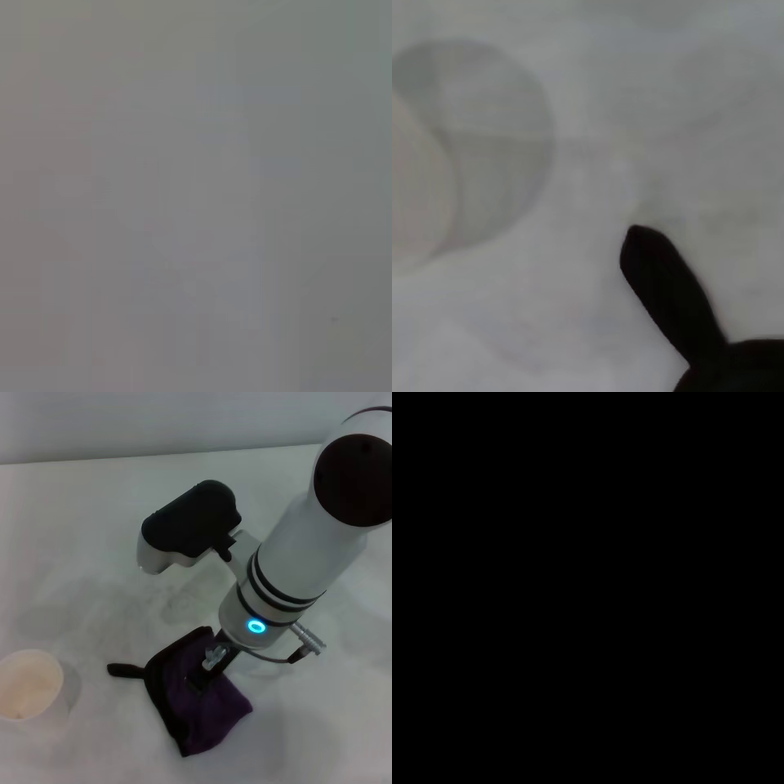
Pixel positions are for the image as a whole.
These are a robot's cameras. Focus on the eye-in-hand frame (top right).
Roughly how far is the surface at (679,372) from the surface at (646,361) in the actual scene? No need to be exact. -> 14 millimeters
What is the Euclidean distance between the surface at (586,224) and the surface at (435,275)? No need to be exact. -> 69 millimeters
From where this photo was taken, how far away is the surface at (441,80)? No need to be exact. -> 345 millimeters
